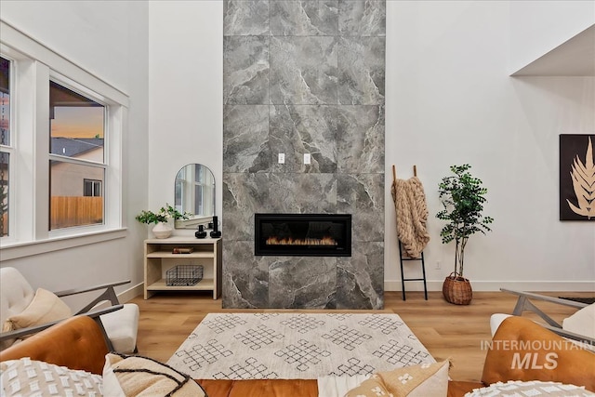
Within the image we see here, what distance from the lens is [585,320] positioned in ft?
5.51

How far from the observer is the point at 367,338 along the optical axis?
8.71 ft

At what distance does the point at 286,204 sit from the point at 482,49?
322 cm

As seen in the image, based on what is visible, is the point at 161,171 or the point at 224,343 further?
the point at 161,171

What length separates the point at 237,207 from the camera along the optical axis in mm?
3457

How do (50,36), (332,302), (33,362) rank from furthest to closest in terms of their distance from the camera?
(332,302) > (50,36) > (33,362)

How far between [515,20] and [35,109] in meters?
5.22

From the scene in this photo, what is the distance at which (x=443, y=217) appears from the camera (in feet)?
12.3

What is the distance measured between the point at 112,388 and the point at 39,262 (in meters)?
2.15

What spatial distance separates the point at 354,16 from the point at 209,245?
3.21 m

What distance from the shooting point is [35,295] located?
1.97 metres

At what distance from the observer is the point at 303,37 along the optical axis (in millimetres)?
3443

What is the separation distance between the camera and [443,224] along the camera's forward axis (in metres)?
4.01

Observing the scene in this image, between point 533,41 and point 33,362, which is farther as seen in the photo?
point 533,41

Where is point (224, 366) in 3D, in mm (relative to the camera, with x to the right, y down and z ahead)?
(-522, 1204, 2229)

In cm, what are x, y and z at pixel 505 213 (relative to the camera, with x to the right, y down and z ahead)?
(267, 19, 400)

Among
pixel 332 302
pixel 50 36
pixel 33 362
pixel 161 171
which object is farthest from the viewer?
pixel 161 171

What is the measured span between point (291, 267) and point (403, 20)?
341 cm

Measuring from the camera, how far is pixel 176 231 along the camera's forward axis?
4.05 m

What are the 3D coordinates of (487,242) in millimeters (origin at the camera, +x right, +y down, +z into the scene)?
(2448, 563, 4012)

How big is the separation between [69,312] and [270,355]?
139 centimetres

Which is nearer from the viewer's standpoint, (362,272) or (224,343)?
(224,343)

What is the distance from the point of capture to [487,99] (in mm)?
3994
